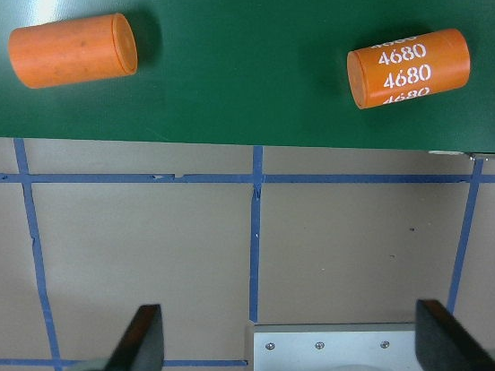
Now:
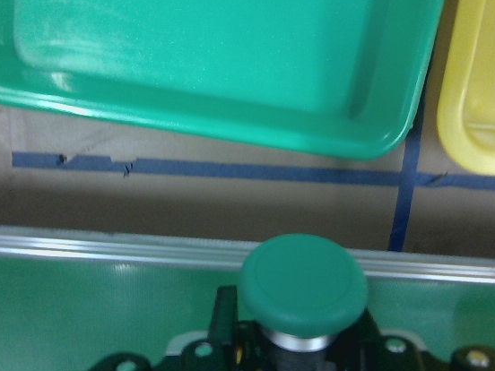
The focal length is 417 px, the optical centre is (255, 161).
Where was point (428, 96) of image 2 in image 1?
out of view
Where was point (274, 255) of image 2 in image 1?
out of view
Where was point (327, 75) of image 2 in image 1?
out of view
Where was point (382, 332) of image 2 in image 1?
on the gripper
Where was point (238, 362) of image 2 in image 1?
on the gripper
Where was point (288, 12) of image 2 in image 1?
out of view
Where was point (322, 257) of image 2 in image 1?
out of view
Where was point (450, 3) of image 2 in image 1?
out of view
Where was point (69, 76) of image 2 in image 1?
out of view
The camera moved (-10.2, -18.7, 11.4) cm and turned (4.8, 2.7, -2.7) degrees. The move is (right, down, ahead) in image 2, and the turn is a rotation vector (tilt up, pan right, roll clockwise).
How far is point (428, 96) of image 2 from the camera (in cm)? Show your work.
In image 1: out of view, so can't triangulate
Estimated depth: about 25.8 cm
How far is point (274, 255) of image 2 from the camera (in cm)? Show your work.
In image 1: out of view, so can't triangulate
Estimated depth: about 13.7 cm
